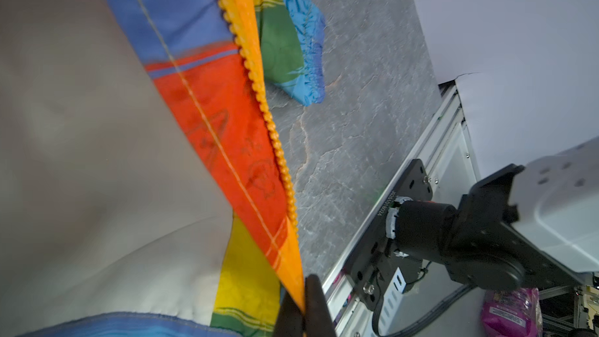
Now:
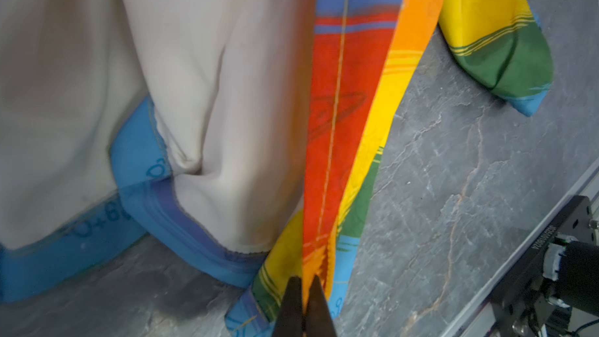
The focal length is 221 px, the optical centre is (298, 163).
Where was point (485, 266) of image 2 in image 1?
[331, 248]
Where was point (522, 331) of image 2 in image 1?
[369, 290]
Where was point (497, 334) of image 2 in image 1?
[356, 298]
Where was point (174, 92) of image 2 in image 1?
out of view
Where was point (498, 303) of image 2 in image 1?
[349, 274]
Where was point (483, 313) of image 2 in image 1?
[339, 286]
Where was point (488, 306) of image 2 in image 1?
[343, 278]
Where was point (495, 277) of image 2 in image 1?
[344, 253]
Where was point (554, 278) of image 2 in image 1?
[393, 237]
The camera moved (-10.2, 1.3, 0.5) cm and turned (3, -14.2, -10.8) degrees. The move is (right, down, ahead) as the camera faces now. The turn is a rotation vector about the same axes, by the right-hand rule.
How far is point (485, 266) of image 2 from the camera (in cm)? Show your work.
In image 1: (331, 248)
Lens distortion: small, but non-square pixels can throw off triangulation
Depth by eye ~ 20.4 cm
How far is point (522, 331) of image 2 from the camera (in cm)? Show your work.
In image 1: (369, 290)
Lens distortion: small, but non-square pixels can throw off triangulation
Depth by eye ~ 20.9 cm
